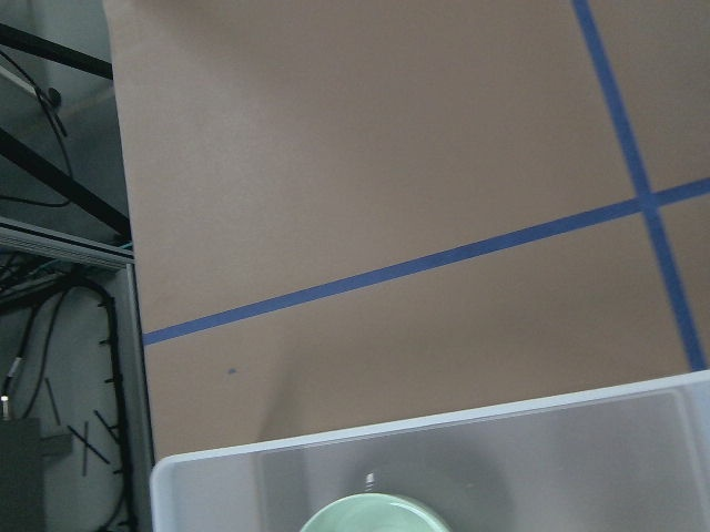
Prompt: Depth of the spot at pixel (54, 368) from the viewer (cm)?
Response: About 135.8 centimetres

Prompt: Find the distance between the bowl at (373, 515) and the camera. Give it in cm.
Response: About 35.8 centimetres

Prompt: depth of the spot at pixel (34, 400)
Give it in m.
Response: About 1.361 metres

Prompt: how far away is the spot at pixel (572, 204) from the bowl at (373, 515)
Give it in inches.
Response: About 10.0 inches

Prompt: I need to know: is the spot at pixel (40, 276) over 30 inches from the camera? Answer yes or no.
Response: Yes

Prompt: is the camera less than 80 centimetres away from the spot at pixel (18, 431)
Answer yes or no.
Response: No

